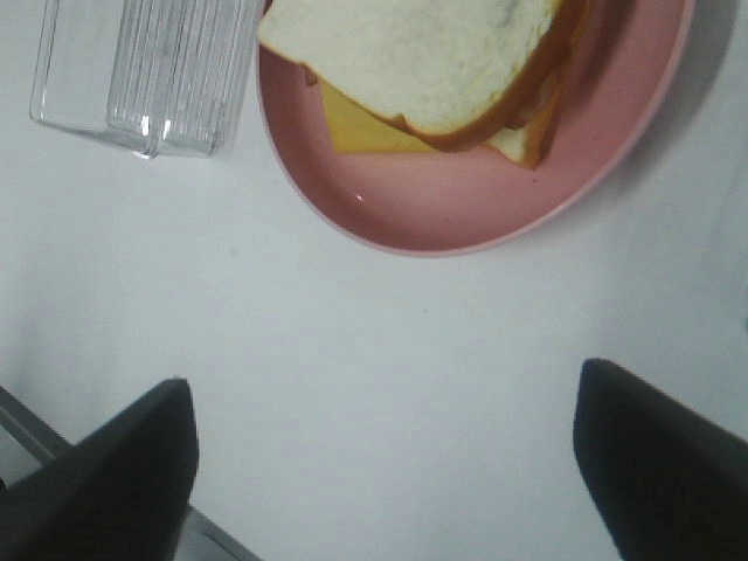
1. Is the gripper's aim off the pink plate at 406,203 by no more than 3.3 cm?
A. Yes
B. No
A.
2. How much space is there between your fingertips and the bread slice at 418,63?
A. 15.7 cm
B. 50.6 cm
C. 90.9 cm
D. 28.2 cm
A.
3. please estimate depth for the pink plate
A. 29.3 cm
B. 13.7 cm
A.
